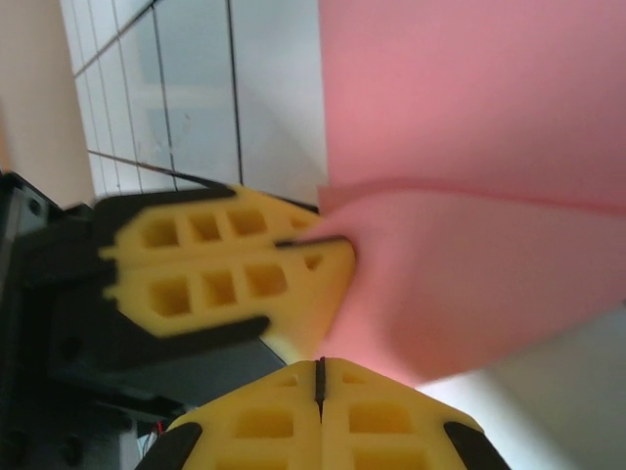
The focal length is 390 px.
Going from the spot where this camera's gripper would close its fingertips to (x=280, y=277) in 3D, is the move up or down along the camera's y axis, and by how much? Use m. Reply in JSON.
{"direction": "up", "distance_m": 0.024}

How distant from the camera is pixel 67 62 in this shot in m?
0.553

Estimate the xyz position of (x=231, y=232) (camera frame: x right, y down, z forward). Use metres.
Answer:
(-0.023, -0.002, 0.108)

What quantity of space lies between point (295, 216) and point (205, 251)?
0.092ft

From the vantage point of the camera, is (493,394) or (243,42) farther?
(243,42)

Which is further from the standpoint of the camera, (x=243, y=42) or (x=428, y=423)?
(x=243, y=42)

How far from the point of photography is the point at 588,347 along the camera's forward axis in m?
0.072

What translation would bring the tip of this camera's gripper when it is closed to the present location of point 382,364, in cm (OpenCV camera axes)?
(1.9, 0.2, 2.0)

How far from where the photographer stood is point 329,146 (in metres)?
0.121

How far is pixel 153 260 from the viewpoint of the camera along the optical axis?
9.8 cm

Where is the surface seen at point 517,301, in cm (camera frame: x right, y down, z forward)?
(4.3, 1.3, 8.0)

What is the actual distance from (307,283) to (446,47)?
64 millimetres

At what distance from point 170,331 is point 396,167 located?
0.068 metres

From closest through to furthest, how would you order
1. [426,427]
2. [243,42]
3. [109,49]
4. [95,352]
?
[426,427]
[95,352]
[243,42]
[109,49]

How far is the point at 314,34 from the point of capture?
11.7 cm

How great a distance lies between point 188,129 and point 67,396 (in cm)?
16.2

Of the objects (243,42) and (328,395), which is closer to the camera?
(328,395)

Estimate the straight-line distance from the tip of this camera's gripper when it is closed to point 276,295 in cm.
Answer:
2.5

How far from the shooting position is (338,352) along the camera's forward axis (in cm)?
12.5

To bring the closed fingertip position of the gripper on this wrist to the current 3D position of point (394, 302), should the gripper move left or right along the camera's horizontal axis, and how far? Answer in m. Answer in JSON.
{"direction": "right", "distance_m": 0.021}

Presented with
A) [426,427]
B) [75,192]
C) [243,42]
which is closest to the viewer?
[426,427]

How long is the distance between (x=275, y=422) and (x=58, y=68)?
0.661 m

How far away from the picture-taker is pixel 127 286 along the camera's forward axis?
0.305 feet

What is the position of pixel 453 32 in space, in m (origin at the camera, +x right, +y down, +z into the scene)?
(0.030, -0.044, 0.081)

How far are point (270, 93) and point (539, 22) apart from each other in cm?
9.5

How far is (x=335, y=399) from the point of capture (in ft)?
0.232

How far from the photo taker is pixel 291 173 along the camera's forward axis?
0.464 ft
